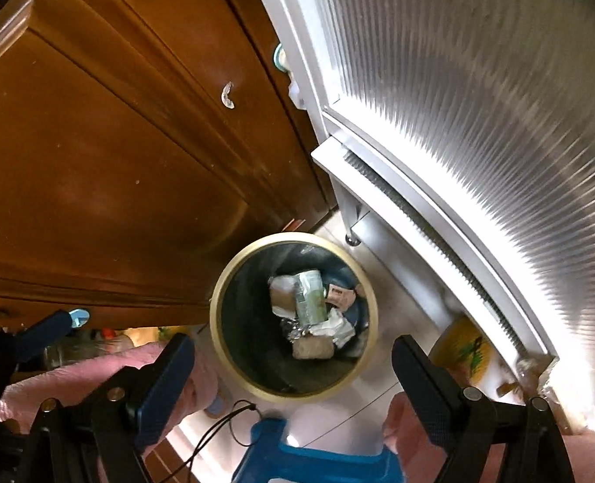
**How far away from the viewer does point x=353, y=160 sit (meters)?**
0.198

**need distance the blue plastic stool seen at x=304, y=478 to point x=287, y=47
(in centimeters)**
54.5

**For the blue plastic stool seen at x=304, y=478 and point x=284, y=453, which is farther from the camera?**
point x=284, y=453

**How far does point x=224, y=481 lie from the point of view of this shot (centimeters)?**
49.3

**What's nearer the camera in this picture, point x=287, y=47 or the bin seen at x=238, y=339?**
point x=287, y=47

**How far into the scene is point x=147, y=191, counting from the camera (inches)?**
8.6

